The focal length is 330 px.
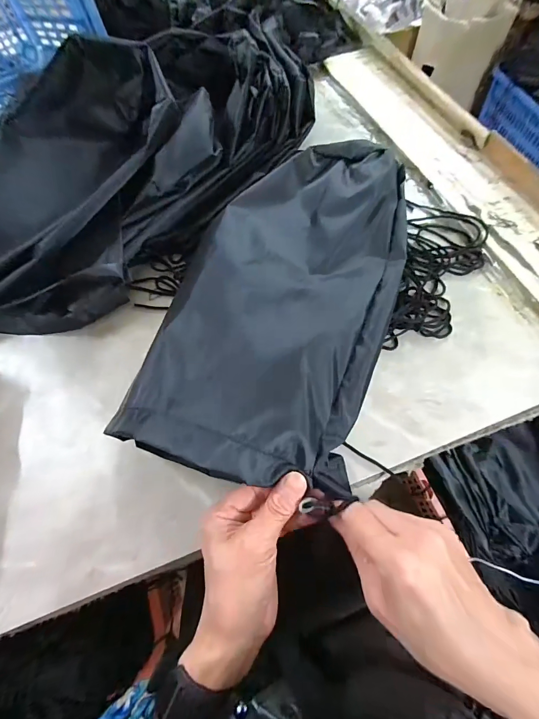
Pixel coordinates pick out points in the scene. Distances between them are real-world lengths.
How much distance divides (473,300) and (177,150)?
0.42 meters

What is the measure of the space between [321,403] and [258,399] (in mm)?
52

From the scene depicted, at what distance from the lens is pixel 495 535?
0.73 meters

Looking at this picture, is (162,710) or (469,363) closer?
(162,710)

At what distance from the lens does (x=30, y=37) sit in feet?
2.20

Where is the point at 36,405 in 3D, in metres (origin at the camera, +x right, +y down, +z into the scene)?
(-0.273, 0.054, 0.388)

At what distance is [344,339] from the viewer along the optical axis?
289mm

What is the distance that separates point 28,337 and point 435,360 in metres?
0.52

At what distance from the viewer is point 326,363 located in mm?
275

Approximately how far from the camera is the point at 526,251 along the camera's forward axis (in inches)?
17.43

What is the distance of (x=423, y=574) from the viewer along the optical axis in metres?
0.19

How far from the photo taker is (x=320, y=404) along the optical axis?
0.26 meters

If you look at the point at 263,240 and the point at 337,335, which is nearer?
the point at 337,335

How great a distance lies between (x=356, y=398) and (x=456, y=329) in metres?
0.21

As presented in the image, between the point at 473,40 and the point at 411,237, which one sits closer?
the point at 411,237

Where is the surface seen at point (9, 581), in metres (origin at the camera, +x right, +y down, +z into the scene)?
(-0.248, 0.212, 0.315)

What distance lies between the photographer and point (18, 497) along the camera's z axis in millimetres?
347

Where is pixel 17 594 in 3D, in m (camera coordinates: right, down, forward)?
(-0.237, 0.220, 0.310)

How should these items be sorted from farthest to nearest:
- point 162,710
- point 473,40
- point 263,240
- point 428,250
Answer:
point 473,40, point 428,250, point 263,240, point 162,710

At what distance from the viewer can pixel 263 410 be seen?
0.825ft

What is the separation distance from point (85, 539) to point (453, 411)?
1.339 ft

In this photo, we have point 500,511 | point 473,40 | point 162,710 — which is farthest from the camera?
point 473,40

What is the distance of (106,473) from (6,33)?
892 mm
